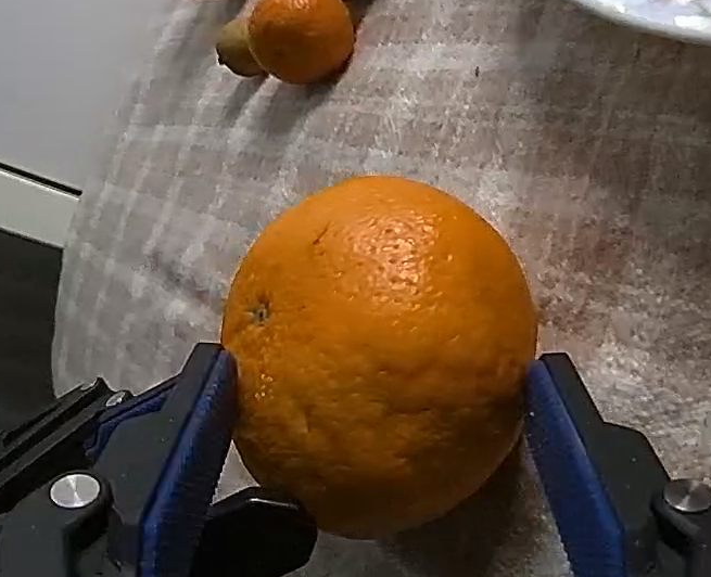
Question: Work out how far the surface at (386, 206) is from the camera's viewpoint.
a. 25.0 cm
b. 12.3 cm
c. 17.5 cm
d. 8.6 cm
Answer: b

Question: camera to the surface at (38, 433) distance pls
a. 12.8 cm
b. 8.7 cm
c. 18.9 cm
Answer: c

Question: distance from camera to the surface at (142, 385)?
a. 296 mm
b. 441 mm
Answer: a

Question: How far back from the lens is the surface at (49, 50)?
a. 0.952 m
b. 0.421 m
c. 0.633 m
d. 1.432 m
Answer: b

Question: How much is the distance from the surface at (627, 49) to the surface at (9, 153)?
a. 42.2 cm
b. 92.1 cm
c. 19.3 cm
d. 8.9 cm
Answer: a

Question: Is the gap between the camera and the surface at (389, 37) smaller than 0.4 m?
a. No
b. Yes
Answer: b

